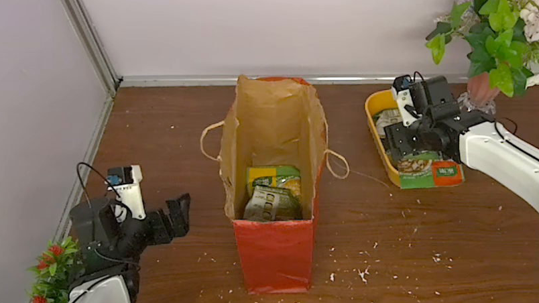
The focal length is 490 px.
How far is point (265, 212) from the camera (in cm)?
93.9
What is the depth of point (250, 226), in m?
0.697
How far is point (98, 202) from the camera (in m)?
0.718
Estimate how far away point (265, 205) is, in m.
0.941
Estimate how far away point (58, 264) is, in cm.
75.9
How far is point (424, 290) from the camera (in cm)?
89.5
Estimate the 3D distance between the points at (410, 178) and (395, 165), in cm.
4.3
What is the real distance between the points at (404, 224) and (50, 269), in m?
0.632
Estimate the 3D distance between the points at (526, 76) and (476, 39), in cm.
11.4
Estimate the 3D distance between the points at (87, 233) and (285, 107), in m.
0.417
